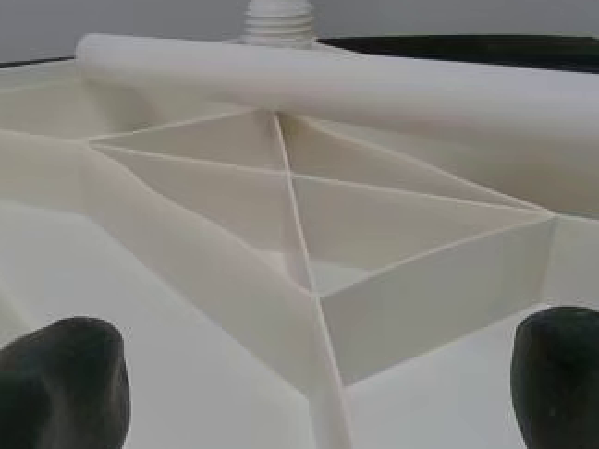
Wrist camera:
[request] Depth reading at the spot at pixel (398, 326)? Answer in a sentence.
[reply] Measured from the camera, the spot at pixel (398, 326) is 222 mm away.
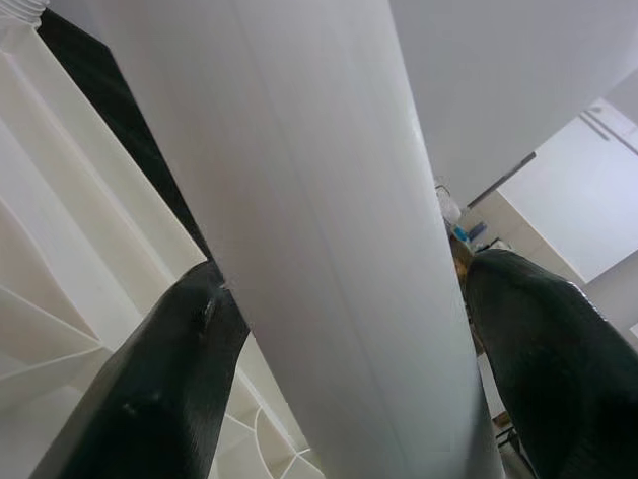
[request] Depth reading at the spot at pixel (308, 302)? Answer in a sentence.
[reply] Measured from the camera, the spot at pixel (308, 302) is 62 mm away.
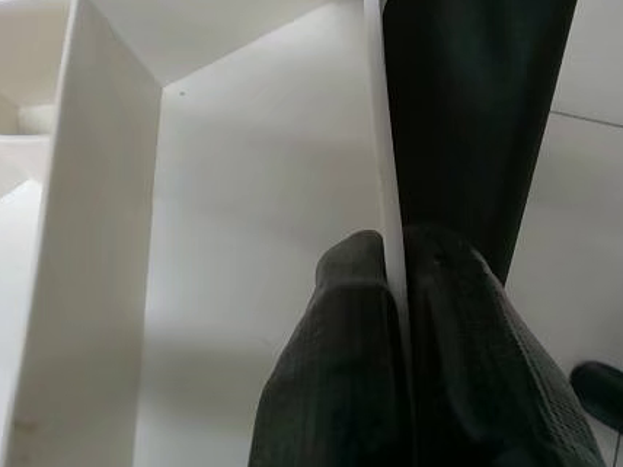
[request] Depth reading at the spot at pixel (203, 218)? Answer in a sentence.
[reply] Measured from the camera, the spot at pixel (203, 218) is 146 mm away.
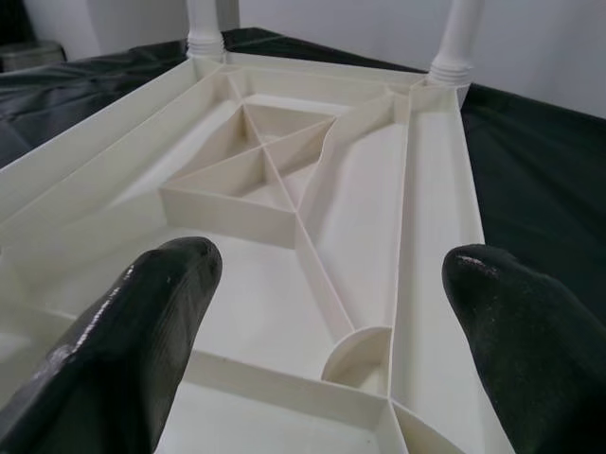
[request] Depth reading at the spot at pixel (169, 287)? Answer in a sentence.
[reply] Measured from the camera, the spot at pixel (169, 287) is 70 mm away.
